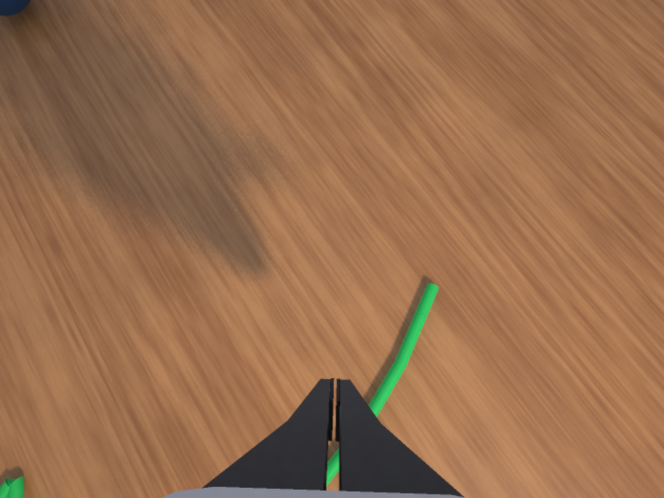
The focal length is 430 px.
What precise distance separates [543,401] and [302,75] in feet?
0.794

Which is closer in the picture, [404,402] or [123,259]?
[404,402]

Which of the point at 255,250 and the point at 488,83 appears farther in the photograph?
the point at 488,83

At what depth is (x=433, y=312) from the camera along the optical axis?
24.0 cm

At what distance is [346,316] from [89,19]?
0.272 m

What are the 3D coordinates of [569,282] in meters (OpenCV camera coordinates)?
(0.134, 0.019, 0.243)

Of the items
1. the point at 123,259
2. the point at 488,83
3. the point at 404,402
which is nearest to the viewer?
the point at 404,402

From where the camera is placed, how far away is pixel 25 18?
0.301 m

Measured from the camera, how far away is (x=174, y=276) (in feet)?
0.810

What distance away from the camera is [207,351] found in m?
0.235

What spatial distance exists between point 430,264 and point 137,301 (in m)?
0.167

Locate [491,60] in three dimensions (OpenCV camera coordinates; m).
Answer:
(0.106, -0.126, 0.287)

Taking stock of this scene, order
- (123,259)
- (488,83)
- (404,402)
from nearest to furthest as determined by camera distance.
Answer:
(404,402), (123,259), (488,83)

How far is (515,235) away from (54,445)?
0.902 ft

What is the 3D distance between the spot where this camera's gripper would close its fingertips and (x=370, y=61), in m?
0.223

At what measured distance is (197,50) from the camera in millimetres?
292

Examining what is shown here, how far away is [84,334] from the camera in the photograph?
0.781 ft

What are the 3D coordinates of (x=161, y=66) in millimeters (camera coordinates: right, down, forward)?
(-114, -122, 288)

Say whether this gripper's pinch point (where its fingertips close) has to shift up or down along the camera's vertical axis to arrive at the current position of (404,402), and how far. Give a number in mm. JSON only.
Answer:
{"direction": "down", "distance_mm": 26}

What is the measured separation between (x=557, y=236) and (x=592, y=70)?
0.400ft

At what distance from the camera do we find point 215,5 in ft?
0.992

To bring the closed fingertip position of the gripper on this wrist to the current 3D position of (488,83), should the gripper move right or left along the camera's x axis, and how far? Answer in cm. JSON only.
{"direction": "right", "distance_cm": 10.1}

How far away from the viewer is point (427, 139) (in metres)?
0.270

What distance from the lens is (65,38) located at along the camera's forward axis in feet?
0.970

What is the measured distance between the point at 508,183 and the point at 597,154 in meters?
0.060

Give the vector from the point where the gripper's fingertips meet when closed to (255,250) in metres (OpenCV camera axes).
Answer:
(-0.045, -0.054, 0.092)

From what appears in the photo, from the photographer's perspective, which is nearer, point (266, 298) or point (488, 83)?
point (266, 298)
